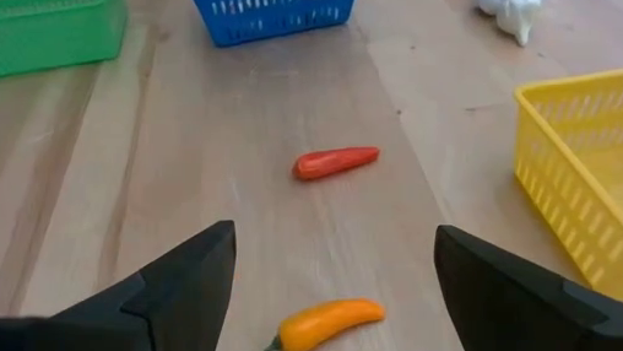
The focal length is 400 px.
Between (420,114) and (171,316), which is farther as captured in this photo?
(420,114)

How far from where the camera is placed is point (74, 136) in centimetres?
28.8

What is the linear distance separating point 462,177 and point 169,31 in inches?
11.79

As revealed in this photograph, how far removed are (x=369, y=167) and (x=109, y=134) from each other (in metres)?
0.190

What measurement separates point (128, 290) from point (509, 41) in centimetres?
36.1

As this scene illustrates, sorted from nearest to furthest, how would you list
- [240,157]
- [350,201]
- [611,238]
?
[611,238], [350,201], [240,157]

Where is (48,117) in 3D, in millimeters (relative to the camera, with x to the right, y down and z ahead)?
(-207, -46, 305)

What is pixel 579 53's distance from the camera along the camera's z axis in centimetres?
32.0

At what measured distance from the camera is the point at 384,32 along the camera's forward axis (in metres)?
0.355

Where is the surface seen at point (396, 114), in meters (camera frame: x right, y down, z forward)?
(0.060, -0.043, 0.285)

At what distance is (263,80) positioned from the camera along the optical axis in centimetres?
31.9

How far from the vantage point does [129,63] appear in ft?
1.138

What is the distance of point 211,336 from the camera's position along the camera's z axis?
0.283 ft

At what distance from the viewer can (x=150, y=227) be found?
232 mm

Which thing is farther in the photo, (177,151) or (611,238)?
(177,151)

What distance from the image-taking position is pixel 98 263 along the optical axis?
0.219 meters

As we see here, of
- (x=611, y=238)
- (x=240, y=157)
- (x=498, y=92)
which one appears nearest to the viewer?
(x=611, y=238)

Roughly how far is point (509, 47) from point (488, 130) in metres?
0.107

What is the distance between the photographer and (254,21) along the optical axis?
0.338 metres

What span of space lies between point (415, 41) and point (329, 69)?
0.083 metres

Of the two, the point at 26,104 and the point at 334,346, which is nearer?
the point at 334,346

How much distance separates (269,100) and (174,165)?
0.286 feet

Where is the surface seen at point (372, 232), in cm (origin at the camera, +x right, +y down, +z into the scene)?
(3.4, 3.2, 22.3)
